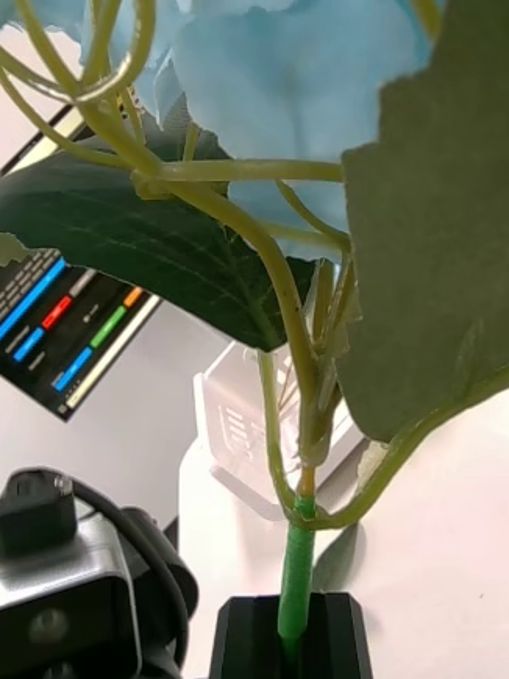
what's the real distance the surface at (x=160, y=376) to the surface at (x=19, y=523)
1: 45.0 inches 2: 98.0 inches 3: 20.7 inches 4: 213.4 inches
2
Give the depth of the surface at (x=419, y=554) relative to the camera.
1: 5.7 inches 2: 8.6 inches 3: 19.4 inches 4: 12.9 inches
3
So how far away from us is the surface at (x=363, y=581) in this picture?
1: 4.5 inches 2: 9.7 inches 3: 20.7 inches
3
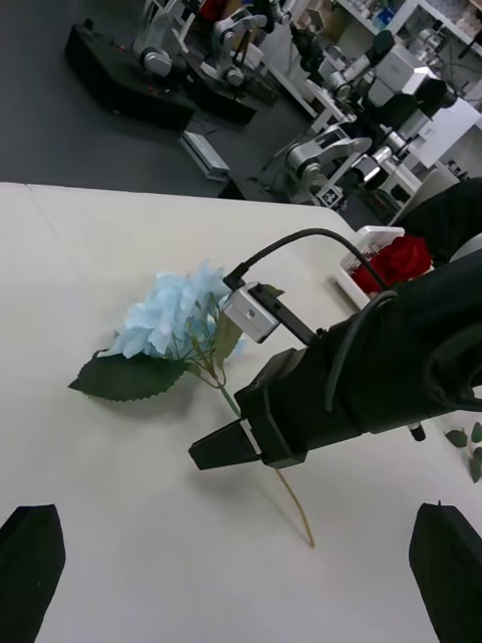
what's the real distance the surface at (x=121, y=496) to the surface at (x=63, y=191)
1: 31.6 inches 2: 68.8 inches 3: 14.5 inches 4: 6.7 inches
3
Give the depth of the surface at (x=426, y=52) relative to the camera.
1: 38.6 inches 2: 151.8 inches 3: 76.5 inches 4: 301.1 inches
3
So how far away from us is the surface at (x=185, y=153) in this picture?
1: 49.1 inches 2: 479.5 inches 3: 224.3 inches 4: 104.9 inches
4
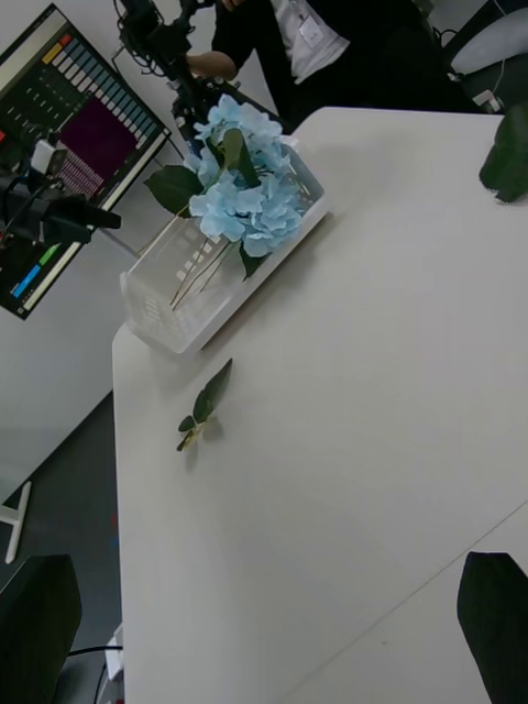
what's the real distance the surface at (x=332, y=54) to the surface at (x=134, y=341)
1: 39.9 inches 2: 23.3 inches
1
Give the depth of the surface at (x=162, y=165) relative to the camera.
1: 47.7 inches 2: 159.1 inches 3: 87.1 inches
3
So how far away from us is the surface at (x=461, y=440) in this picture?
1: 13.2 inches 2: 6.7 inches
1
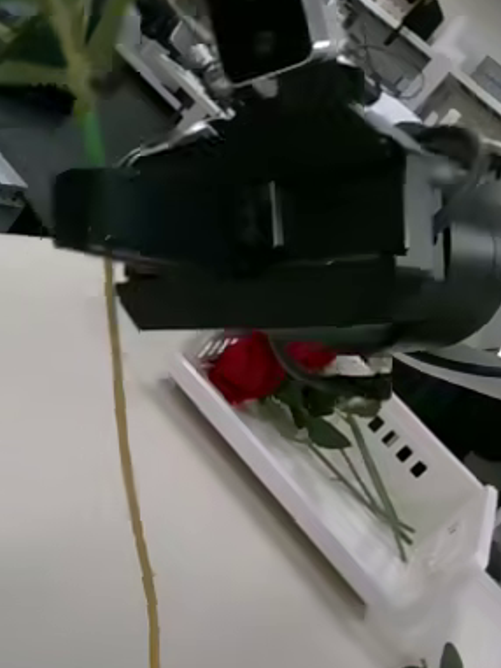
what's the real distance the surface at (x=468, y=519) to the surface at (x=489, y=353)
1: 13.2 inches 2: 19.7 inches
2
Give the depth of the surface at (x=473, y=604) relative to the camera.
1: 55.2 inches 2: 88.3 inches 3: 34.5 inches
3
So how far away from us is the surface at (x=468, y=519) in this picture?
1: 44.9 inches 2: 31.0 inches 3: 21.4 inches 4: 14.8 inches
2
